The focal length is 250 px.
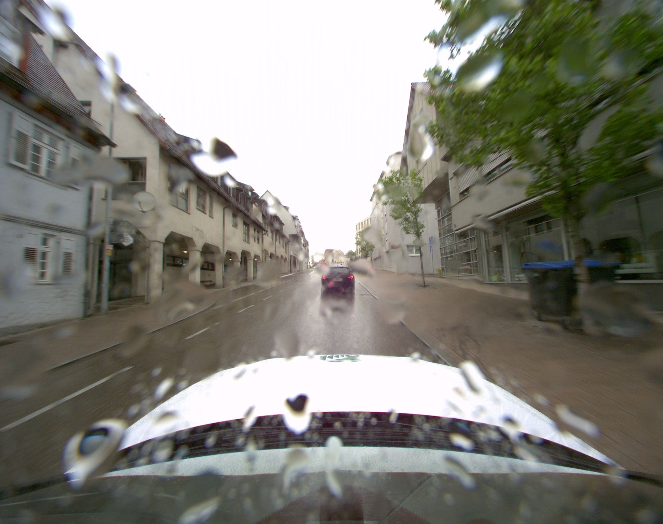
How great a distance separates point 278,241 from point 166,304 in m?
28.9

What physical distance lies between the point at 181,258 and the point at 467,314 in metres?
19.0

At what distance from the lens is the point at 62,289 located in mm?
7403

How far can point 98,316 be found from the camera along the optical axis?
8.19m

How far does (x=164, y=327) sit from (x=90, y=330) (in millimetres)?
1721

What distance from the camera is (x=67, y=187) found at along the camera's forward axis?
7.59 meters

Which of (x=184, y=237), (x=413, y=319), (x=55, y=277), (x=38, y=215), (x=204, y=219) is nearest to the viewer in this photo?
(x=413, y=319)

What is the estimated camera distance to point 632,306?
6482mm

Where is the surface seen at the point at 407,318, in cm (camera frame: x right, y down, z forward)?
(191, 152, 664)

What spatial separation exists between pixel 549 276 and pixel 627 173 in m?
4.08

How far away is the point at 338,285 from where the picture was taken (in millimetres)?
12213

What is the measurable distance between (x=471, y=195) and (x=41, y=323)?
15.5 metres

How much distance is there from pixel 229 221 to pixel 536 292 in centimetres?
1986

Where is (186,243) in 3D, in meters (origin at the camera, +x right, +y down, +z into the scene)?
(-8.87, -0.98, 14.74)

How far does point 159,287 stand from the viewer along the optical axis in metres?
11.6

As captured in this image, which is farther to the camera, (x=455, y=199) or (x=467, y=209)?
(x=455, y=199)

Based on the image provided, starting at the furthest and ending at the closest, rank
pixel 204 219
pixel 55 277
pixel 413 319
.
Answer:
pixel 204 219, pixel 55 277, pixel 413 319

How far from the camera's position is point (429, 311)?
718 cm

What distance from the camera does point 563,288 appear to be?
4.94 meters

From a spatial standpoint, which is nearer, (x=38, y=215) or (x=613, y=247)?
(x=38, y=215)

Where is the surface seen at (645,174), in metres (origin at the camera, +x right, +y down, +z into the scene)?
(7.80, -2.15, 6.26)

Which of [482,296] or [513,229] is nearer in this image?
[482,296]

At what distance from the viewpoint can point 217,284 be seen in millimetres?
21859
